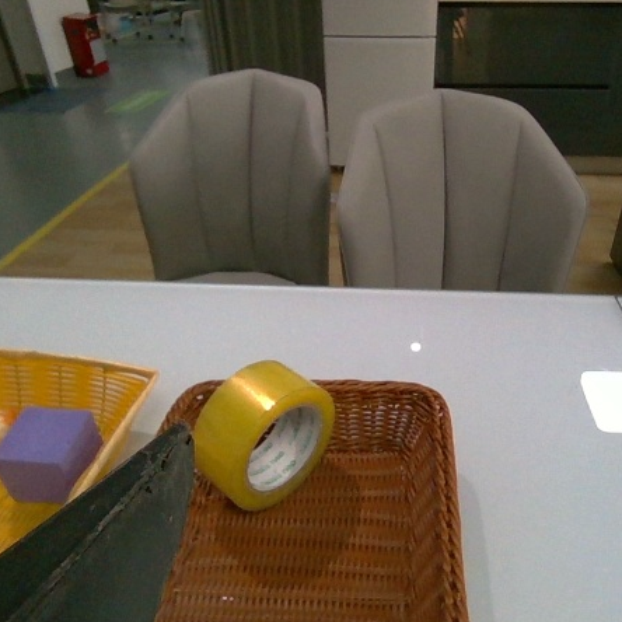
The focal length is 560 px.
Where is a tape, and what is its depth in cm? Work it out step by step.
Pixel: (264, 425)
Edges: (216, 484), (308, 380)
Span in pixels = sqrt((308 - 216)^2 + (484 - 380)^2) = 139 px
Real span: about 10.5 cm
Distance = focal length * real span / span in pixels = 560 * 10.5 / 139 = 42.3 cm
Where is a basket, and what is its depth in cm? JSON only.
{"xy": [352, 563], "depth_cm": 43.4}
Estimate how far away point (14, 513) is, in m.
0.481
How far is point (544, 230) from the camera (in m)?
1.004
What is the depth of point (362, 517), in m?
0.470
